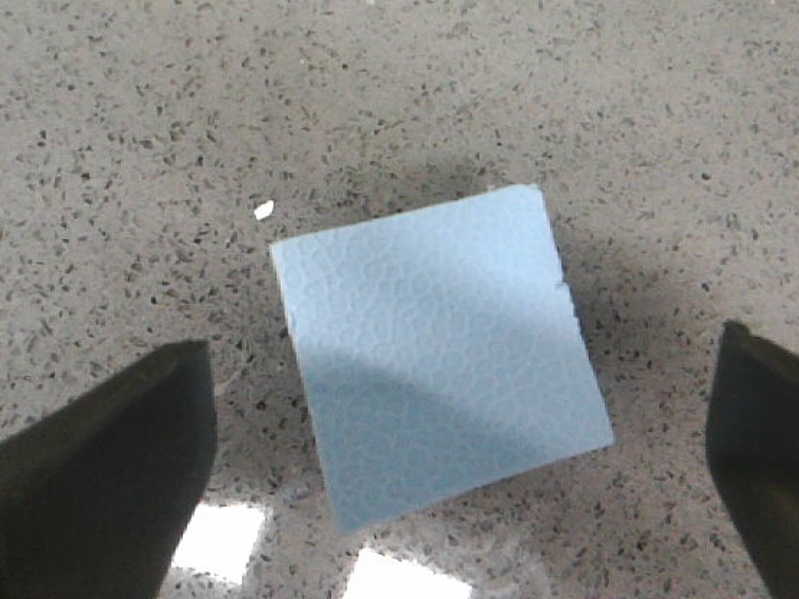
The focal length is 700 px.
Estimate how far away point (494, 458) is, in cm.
14.3
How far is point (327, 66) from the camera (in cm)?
21.5
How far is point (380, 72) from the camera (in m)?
0.218
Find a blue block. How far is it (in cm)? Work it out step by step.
Location: (442, 360)
Edges: (397, 214), (477, 485)
Size in the image = √((477 - 397)² + (485 - 214)²) = 283 px
Physical size ≈ 5.7 cm
Depth = focal length · physical size / size in the image = 700 · 5.7 / 283 = 14.1 cm
